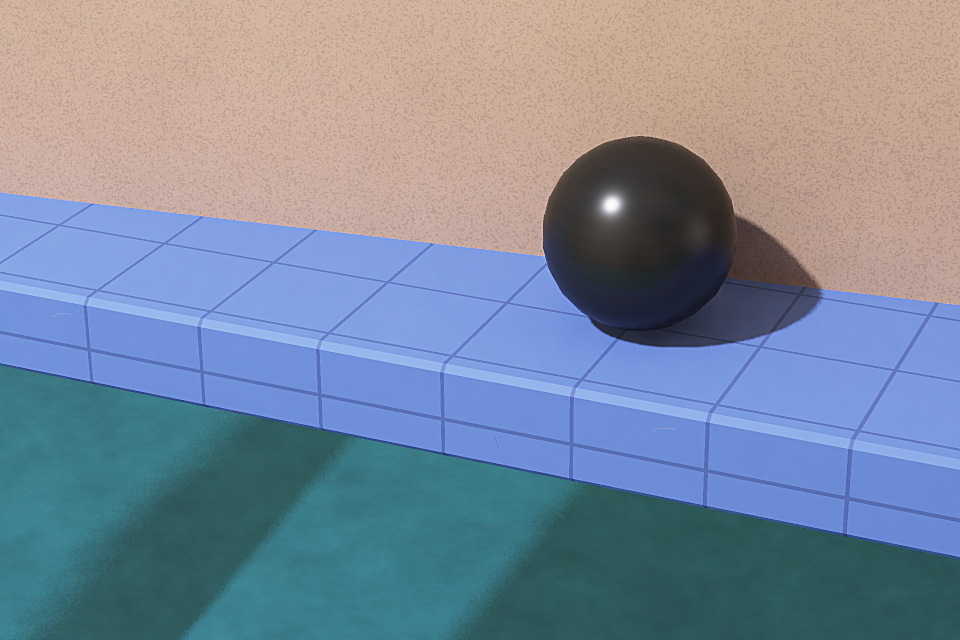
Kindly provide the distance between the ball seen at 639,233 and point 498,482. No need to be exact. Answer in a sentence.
That's roughly 147 cm.
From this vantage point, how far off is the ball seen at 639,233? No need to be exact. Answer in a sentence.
The camera is 64 cm from the ball seen at 639,233.
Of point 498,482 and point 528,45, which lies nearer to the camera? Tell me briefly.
Should be point 528,45.
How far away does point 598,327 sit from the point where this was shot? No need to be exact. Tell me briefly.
Depth: 68 cm.
